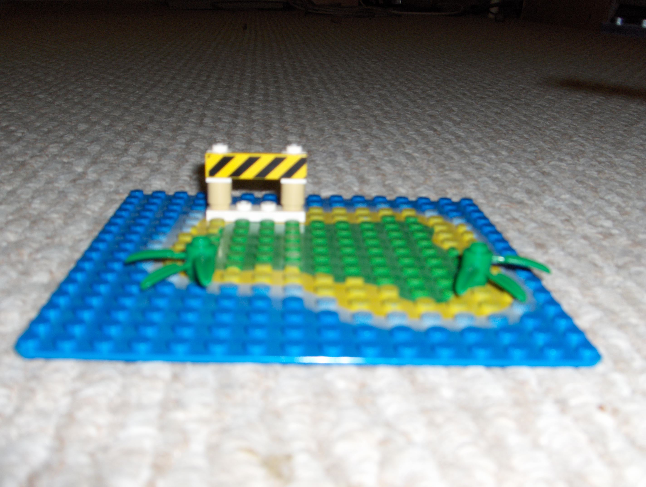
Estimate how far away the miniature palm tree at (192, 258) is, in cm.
18.2
